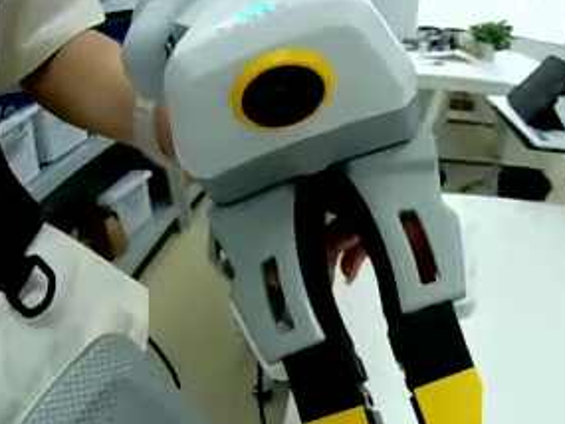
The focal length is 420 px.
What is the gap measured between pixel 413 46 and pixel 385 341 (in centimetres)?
323.2

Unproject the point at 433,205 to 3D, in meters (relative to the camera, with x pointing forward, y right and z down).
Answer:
(0.126, 0.046, -0.003)

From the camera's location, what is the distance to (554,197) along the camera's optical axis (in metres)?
1.956

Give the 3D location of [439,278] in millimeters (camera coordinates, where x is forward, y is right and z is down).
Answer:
(117, 46, 19)

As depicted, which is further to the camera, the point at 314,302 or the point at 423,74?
the point at 423,74

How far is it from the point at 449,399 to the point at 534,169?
2.228 metres

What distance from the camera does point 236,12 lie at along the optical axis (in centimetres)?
10.6

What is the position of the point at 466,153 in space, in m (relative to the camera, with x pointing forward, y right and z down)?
(2.856, 1.296, -0.471)

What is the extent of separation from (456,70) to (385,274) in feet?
7.079

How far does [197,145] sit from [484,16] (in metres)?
4.501

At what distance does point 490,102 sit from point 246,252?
0.868m

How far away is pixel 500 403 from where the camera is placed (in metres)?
0.279

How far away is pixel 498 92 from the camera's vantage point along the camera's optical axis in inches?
67.48

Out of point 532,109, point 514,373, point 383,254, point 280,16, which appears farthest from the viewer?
point 532,109

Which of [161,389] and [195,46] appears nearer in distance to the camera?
[195,46]

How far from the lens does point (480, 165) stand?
2721 mm

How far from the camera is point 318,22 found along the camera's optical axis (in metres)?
0.097

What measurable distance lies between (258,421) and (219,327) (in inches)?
17.96

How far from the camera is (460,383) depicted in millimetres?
104

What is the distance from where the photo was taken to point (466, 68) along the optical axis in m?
2.067

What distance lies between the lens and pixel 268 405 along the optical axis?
1.166 metres

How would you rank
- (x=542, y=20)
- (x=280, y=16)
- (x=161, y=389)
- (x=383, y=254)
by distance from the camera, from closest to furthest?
(x=280, y=16)
(x=383, y=254)
(x=161, y=389)
(x=542, y=20)

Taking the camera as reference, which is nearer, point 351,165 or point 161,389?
point 351,165
